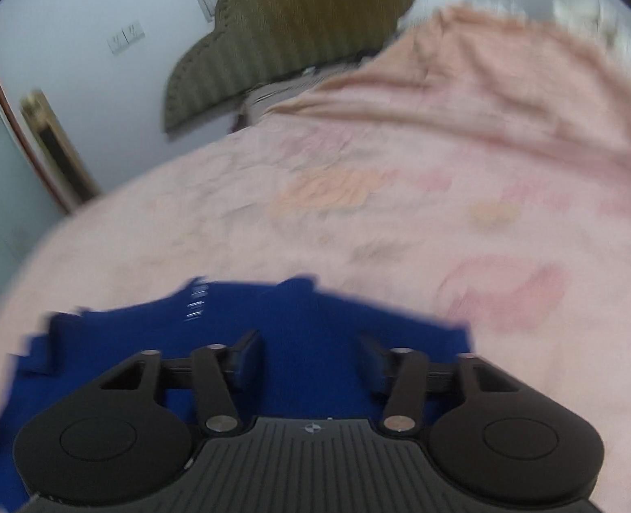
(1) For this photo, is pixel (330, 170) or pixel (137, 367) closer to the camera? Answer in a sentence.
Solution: Pixel (330, 170) and pixel (137, 367) differ in depth, and the closer of them is pixel (137, 367).
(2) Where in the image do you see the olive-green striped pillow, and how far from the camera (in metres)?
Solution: (283, 45), 1.056m
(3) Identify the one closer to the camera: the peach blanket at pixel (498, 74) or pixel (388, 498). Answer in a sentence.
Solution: Comparing the peach blanket at pixel (498, 74) and pixel (388, 498), the smaller distance from the camera belongs to pixel (388, 498).
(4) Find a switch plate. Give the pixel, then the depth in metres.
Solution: (130, 35), 0.855m
